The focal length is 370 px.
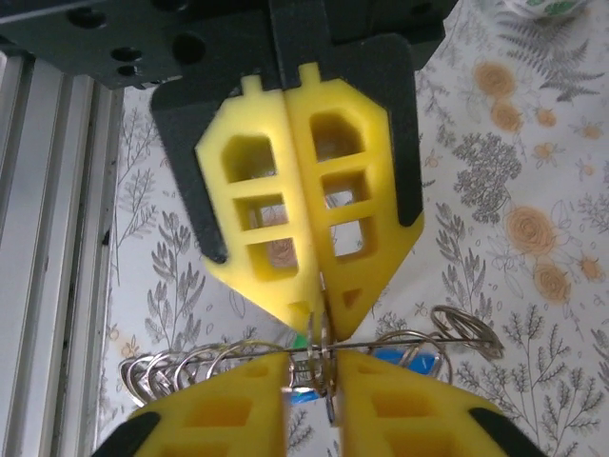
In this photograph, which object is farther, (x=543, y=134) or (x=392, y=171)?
(x=543, y=134)

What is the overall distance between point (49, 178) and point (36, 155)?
2.0 centimetres

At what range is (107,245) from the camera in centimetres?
25.7

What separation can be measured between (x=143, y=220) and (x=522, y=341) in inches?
10.91

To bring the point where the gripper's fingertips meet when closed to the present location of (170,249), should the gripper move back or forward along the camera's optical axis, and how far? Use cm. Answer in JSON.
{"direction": "forward", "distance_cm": 15.6}

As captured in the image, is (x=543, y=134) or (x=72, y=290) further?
(x=543, y=134)

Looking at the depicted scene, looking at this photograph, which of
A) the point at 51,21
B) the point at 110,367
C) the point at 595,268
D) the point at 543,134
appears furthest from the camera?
the point at 543,134

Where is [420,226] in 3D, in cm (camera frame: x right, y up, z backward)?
(2.6, 0.0, -8.5)

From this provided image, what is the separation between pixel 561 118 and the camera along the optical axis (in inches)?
13.10

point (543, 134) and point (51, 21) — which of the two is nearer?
point (51, 21)

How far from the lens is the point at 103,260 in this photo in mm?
250

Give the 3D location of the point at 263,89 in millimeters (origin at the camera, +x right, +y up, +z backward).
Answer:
(-9, 27, -73)

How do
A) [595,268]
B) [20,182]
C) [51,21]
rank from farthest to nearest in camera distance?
[595,268], [20,182], [51,21]

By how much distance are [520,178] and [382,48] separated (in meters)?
0.284

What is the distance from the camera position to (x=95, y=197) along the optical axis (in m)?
0.260

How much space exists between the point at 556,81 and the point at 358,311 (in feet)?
1.234

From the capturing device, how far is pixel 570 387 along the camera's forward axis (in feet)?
0.823

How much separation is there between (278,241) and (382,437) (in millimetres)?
49

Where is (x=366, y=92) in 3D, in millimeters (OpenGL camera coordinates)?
(12, 27, -74)

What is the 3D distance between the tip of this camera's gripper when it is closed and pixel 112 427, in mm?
181

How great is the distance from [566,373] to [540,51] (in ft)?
0.973

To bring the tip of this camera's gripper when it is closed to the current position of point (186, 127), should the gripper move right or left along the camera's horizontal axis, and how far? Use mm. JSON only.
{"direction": "left", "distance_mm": 26}

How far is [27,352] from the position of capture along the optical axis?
8.64 inches

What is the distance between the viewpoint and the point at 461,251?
275 millimetres

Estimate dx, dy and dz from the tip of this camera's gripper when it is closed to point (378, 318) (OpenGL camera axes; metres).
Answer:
(0.047, -0.025, -0.158)

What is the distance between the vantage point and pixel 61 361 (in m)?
0.222

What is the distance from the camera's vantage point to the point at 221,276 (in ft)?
0.280
